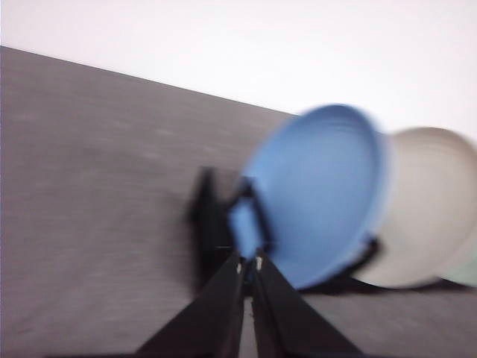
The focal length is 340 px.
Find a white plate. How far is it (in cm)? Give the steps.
Location: (432, 209)
Opposite edges: (408, 284), (447, 130)
Span in the image = sqrt((447 - 408)^2 + (284 - 130)^2) = 159 px
Actual span: about 18.5 cm
Distance from the camera = focal length * actual span / span in the image = 340 * 18.5 / 159 = 39.6 cm
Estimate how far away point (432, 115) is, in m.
0.885
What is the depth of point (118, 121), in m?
0.536
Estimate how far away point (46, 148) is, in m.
0.433
